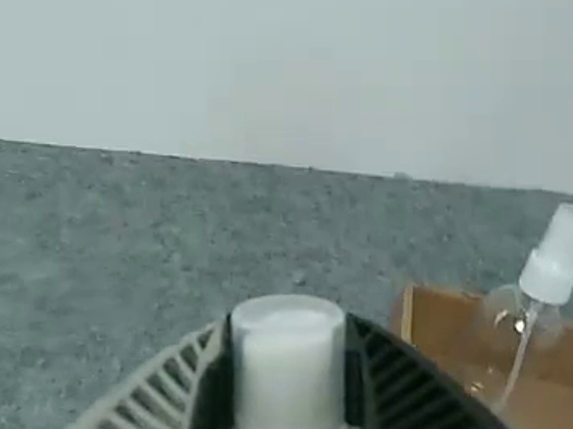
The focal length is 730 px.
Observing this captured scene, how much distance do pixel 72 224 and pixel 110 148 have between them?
77 millimetres

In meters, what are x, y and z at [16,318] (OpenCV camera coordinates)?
(-0.133, 0.051, 0.372)

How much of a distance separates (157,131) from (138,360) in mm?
172

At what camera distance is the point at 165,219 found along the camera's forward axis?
1.454 ft

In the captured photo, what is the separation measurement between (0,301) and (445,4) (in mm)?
305

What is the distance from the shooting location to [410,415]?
10.1 cm

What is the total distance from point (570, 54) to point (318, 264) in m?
0.22

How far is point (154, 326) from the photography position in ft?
1.25

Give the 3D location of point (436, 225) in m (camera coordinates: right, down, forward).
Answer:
(0.101, 0.008, 0.488)

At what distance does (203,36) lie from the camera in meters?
0.45

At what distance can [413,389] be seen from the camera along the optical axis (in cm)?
10.7

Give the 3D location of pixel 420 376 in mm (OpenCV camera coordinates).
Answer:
(20, 25, 109)

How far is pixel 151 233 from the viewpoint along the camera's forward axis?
43.2 centimetres

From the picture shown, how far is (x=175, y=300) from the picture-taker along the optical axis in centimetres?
39.7

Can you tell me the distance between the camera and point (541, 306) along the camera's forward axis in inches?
12.50

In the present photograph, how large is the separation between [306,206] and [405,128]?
0.299 ft

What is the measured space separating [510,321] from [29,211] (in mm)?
272

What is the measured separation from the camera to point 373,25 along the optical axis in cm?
45.0
